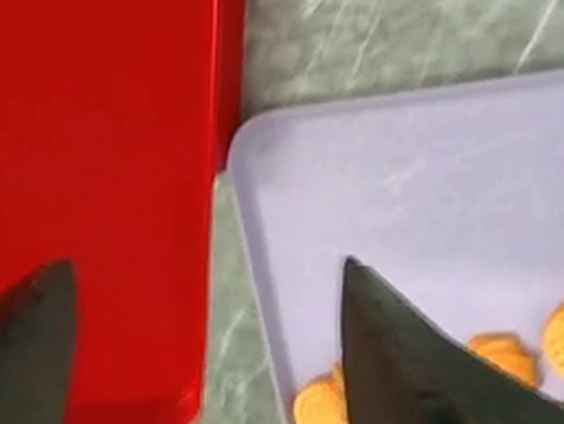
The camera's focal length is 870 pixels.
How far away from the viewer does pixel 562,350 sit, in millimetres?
441 mm
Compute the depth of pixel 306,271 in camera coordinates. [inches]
19.9 in
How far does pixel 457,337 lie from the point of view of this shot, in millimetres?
475 mm
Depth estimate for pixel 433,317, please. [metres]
0.478 m
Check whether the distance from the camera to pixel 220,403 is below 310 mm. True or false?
false
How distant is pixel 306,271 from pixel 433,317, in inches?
3.0 in
